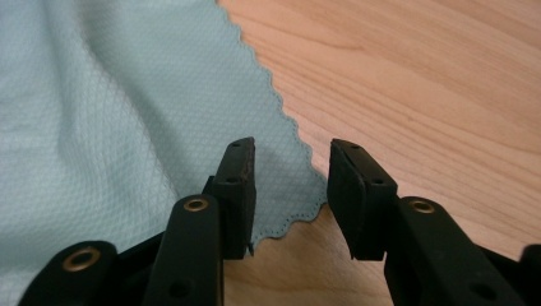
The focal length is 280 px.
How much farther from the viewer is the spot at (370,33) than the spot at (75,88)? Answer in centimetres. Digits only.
3.2
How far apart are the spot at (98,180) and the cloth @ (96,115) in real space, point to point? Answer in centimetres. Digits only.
2.6
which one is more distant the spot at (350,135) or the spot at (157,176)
spot at (350,135)
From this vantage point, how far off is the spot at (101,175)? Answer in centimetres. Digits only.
10.7
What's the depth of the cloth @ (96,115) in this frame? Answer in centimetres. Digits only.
10.9
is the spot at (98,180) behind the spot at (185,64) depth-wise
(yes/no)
No
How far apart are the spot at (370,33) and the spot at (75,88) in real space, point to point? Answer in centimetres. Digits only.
14.0
